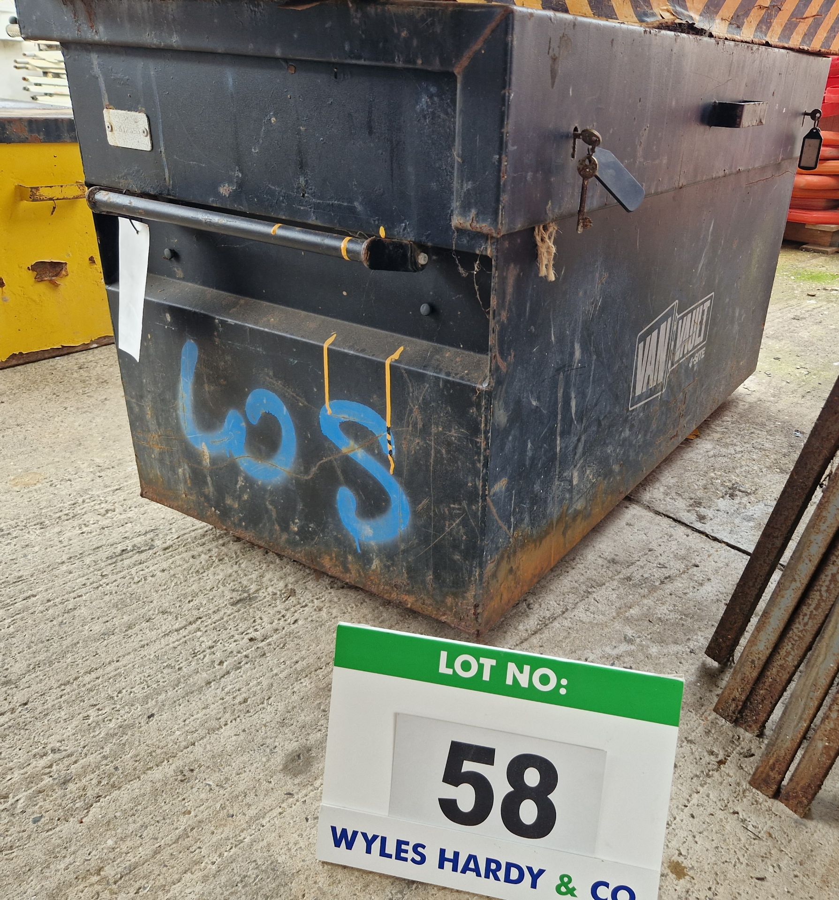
Depth of the black key fob tag at (811, 145) from the viewer?
About 5.4 feet from the camera.

Tell me if the white paper label at (132, 283) is nearer to the camera than 3 feet.
no

Where along the depth axis is the metal carry handle bar at (263, 230), counting from the camera?
Roughly 3.8 feet.

